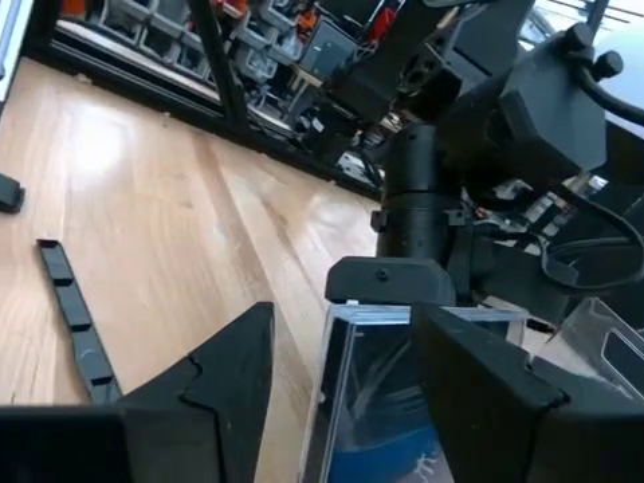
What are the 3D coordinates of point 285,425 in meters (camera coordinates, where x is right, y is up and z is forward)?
(-0.019, -0.095, 0.223)

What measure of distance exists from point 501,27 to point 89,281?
0.305m

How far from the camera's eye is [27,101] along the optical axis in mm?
321

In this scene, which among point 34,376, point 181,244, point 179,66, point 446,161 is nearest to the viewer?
point 34,376

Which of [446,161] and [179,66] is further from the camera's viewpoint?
[179,66]

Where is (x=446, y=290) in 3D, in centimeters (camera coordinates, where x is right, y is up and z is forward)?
(5.4, -2.1, 19.2)

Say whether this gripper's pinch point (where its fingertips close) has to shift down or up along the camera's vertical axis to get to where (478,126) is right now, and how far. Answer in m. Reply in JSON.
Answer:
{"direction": "up", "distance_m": 0.076}

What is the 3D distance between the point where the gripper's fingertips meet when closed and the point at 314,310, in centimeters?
21.9

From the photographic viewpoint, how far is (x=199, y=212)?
1.117ft

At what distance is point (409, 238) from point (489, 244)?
4.3 centimetres

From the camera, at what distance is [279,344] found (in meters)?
0.273

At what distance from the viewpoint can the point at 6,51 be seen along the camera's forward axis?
0.308 m

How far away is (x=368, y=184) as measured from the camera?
2.153 feet

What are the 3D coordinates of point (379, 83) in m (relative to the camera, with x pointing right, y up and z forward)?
(0.039, 0.110, 0.307)

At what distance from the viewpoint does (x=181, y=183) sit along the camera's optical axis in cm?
36.2

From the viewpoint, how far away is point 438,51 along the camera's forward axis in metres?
0.280

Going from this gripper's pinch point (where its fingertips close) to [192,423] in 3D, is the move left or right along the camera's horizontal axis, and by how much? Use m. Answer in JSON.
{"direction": "left", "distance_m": 0.020}

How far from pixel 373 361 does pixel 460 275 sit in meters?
0.120

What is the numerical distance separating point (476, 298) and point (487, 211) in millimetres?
53

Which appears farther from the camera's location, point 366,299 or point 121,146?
point 121,146

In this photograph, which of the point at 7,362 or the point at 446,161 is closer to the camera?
the point at 7,362

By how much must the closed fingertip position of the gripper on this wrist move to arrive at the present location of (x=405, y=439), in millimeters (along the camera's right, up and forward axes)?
(23, -48, 40)

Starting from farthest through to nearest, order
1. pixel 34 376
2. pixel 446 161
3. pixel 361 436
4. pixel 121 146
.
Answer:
pixel 121 146 → pixel 446 161 → pixel 34 376 → pixel 361 436

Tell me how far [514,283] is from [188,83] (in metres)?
0.423

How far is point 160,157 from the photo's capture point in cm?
37.7

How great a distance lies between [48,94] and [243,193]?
181mm

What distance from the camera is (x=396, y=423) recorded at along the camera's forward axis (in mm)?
147
